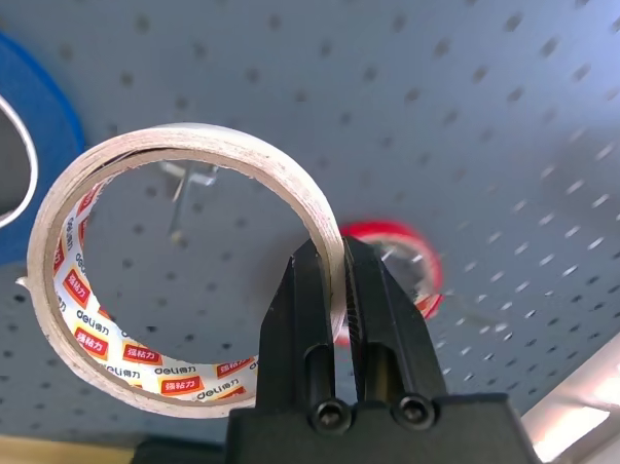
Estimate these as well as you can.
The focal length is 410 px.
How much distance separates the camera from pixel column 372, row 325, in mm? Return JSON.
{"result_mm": 85}
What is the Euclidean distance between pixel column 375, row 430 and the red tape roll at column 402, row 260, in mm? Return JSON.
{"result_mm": 237}
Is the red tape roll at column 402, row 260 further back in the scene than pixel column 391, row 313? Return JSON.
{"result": true}
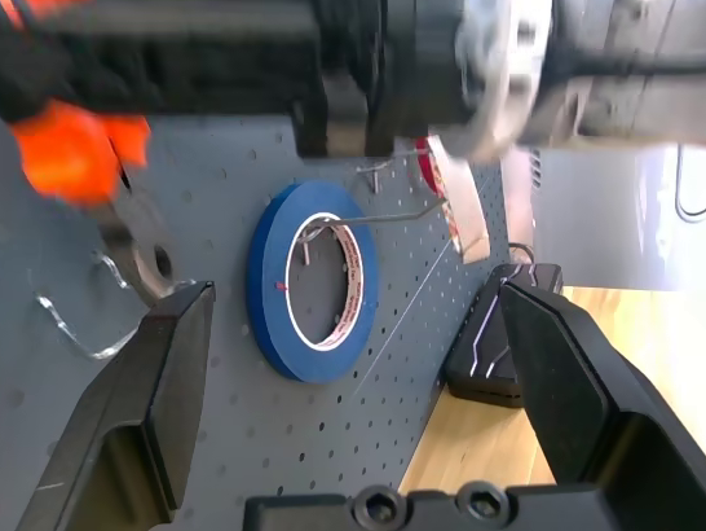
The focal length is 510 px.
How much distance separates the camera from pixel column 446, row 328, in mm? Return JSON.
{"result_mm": 501}
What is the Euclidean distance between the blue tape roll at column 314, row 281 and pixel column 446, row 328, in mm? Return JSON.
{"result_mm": 234}
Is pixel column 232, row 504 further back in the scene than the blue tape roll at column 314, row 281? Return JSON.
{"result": false}
